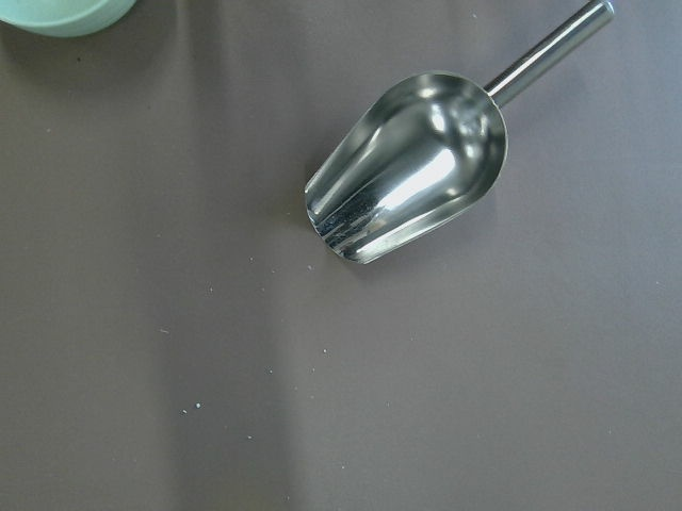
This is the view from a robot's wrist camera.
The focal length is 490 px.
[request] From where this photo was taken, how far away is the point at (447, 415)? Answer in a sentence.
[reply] From the viewpoint of this photo, the point at (447, 415) is 36.4 centimeters away.
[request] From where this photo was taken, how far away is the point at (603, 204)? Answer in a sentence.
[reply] From the viewpoint of this photo, the point at (603, 204) is 36.5 centimeters away.
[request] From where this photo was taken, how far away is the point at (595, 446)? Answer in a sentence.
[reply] From the viewpoint of this photo, the point at (595, 446) is 36.2 centimeters away.
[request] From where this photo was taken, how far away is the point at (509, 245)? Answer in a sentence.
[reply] From the viewpoint of this photo, the point at (509, 245) is 36.6 centimeters away.
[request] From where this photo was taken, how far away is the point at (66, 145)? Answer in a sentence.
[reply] From the viewpoint of this photo, the point at (66, 145) is 37.1 centimeters away.
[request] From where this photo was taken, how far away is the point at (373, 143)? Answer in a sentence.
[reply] From the viewpoint of this photo, the point at (373, 143) is 34.2 centimeters away.
